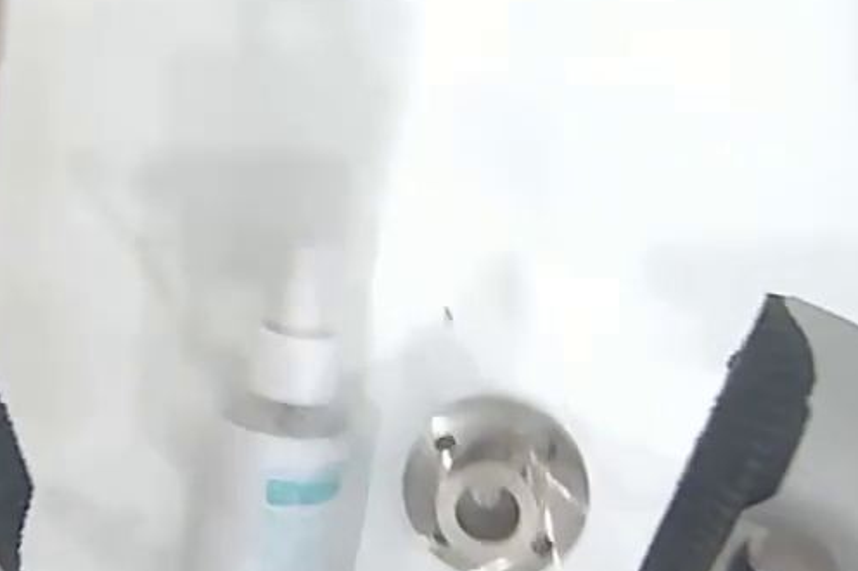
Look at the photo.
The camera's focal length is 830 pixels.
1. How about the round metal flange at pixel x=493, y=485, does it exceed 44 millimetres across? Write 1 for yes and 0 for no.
1
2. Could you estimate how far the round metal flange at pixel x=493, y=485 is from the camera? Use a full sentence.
The round metal flange at pixel x=493, y=485 appears at a camera distance of 251 millimetres.
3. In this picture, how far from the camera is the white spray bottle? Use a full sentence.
The camera is separated from the white spray bottle by 241 millimetres.
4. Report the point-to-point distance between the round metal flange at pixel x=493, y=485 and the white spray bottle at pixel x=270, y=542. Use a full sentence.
Between the round metal flange at pixel x=493, y=485 and the white spray bottle at pixel x=270, y=542, the distance is 69 millimetres.
